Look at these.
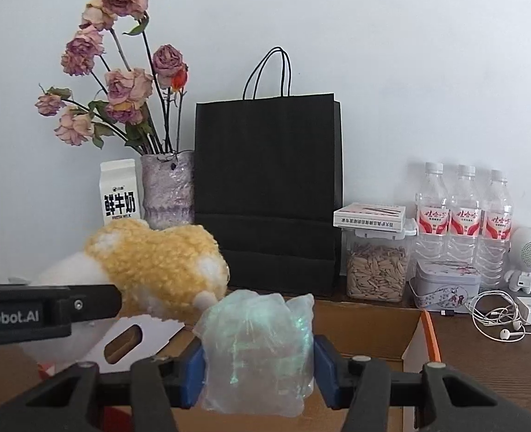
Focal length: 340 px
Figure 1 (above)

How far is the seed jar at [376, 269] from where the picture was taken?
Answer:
51.2 cm
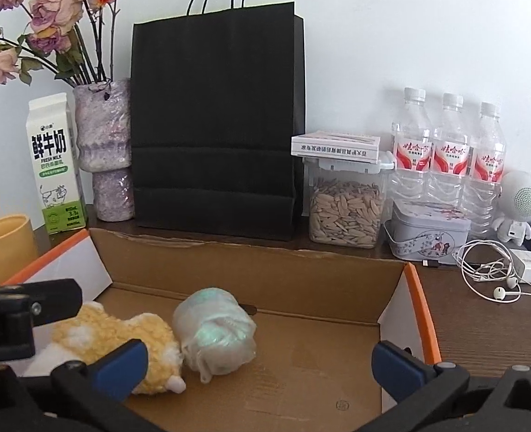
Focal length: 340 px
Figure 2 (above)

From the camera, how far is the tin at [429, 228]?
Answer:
40.7 cm
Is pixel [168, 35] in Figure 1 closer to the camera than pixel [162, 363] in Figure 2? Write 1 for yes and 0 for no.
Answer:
0
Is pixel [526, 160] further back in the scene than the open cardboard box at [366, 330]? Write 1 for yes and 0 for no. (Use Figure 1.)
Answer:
1
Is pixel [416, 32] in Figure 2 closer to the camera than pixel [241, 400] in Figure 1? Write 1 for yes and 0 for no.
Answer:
0
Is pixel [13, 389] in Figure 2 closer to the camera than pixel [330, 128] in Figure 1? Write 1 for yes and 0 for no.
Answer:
1
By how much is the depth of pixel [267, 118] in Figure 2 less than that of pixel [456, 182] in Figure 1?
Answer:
10.4 cm
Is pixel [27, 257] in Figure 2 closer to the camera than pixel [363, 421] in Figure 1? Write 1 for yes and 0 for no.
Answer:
0
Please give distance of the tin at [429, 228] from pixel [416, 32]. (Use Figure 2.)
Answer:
30.3 cm
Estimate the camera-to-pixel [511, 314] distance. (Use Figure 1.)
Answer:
41.3 cm
